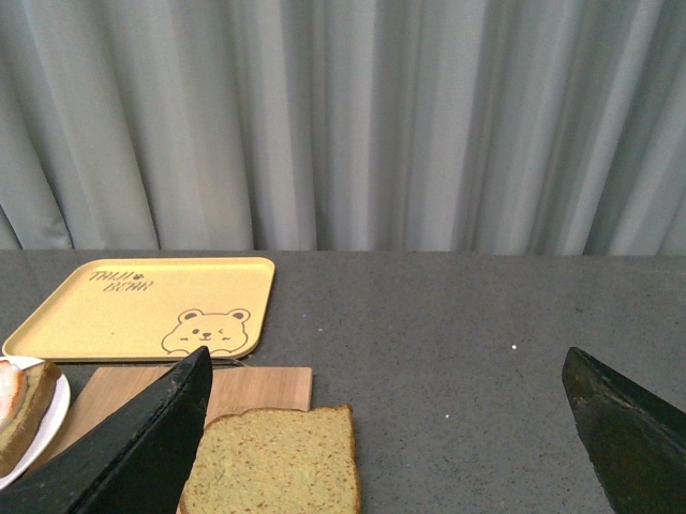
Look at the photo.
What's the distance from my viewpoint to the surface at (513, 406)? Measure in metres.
Depth: 0.444 metres.
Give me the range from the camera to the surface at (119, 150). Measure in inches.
Around 25.3 inches.
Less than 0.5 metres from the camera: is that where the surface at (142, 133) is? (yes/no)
no
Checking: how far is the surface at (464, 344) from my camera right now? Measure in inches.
Maybe 20.9 inches.
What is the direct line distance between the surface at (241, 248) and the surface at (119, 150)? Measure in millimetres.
~242 millimetres
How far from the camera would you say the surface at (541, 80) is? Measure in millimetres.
Estimated at 599 millimetres.
